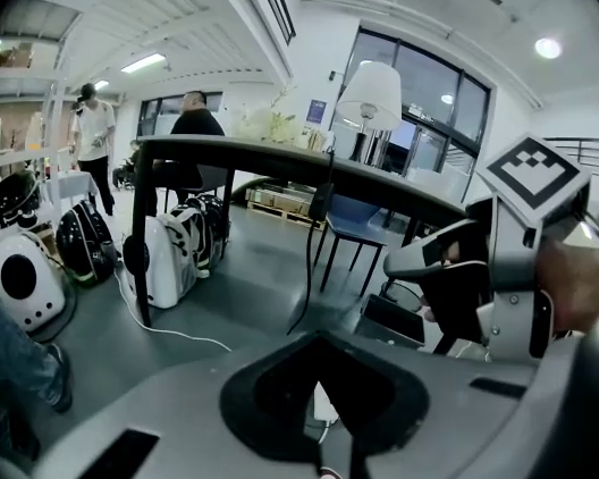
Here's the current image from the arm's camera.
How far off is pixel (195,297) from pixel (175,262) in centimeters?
about 23.4 cm
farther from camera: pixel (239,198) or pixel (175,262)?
pixel (239,198)
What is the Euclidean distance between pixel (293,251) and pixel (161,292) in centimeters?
about 108.9 cm
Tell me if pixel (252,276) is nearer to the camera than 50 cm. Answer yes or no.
no
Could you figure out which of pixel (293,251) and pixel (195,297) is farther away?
pixel (293,251)
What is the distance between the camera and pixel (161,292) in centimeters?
about 65.1 cm
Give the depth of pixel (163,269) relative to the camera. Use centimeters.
about 65.0 cm
